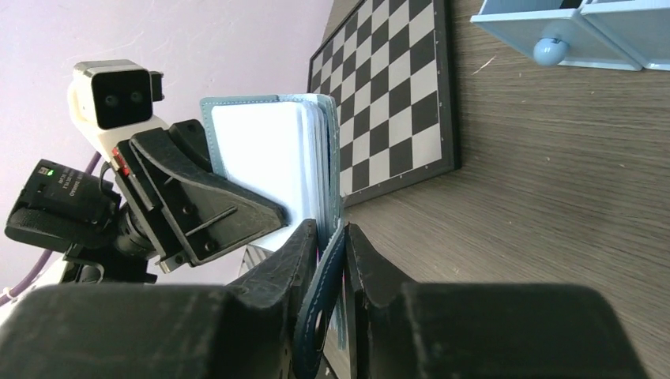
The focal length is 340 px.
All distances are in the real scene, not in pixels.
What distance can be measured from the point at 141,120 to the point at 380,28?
0.313 meters

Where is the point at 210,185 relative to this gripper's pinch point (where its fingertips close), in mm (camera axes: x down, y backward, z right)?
(-20, -67, -77)

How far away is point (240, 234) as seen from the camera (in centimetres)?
22.3

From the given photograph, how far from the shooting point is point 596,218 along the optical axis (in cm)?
20.9

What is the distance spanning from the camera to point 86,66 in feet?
0.740

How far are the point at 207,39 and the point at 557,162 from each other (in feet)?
2.047

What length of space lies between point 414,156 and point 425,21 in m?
0.149

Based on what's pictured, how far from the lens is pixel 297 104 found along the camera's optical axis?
0.179 m

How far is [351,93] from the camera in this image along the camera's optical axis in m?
0.467

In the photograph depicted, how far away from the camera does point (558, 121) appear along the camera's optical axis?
241 mm

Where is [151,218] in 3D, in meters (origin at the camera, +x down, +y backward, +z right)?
(0.019, -0.237, -0.130)

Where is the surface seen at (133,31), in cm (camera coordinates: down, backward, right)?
(-27.6, -58.7, -35.3)

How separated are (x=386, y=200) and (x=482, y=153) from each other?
5.08 inches

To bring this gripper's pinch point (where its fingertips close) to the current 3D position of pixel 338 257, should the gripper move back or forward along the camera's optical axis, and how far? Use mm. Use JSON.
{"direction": "back", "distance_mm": 37}

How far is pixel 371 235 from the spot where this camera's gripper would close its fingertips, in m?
0.260

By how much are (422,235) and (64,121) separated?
62.8cm

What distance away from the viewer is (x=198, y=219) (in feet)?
0.781

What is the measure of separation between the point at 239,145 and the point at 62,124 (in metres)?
0.565

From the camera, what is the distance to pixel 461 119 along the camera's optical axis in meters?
0.318

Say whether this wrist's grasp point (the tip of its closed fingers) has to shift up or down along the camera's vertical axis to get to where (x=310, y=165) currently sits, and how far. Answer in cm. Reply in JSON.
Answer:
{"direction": "up", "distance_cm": 3.0}

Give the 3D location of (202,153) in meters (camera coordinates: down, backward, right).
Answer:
(-0.026, -0.241, -0.095)

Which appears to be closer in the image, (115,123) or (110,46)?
(115,123)

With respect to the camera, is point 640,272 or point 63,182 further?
point 63,182

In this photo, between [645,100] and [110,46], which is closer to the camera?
[645,100]

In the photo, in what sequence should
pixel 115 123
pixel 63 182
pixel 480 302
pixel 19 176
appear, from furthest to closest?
pixel 19 176
pixel 63 182
pixel 115 123
pixel 480 302

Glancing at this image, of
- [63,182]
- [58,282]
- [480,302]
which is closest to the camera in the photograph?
[480,302]

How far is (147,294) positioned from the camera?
0.033 meters
